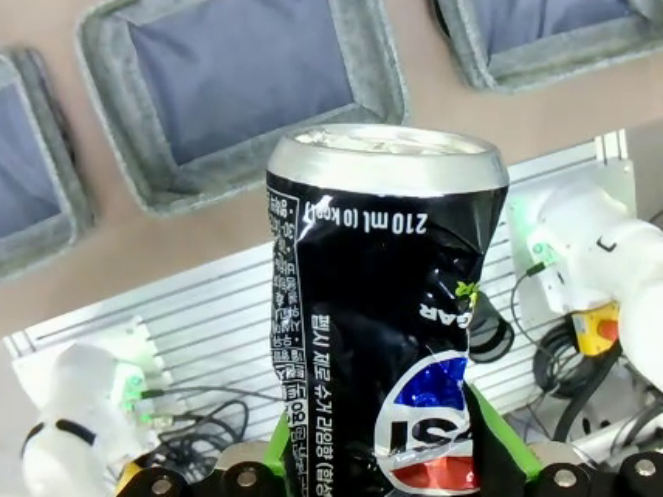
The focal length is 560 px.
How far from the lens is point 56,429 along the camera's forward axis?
64.3 cm

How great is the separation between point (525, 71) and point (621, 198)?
37.4cm

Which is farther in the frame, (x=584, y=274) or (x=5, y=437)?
(x=5, y=437)

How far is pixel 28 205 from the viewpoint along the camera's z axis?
0.587m

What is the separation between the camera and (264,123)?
1.954 ft

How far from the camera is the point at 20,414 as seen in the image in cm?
169.4

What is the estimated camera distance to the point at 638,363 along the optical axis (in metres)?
0.533

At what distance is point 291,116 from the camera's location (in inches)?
23.53

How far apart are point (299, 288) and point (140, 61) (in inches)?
20.47

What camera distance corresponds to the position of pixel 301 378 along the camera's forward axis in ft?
0.380

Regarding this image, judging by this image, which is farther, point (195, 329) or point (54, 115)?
point (195, 329)

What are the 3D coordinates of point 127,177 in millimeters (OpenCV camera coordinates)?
(-197, -69, 518)

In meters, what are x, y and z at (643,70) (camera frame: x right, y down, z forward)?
(0.403, -0.235, 0.628)

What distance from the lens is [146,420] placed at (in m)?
0.822

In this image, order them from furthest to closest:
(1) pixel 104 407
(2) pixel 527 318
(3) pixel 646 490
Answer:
(2) pixel 527 318 > (1) pixel 104 407 > (3) pixel 646 490

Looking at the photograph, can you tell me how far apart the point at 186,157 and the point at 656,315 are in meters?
0.527

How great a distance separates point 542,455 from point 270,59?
533mm

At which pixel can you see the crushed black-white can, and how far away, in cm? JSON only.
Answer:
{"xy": [380, 284], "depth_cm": 10.6}
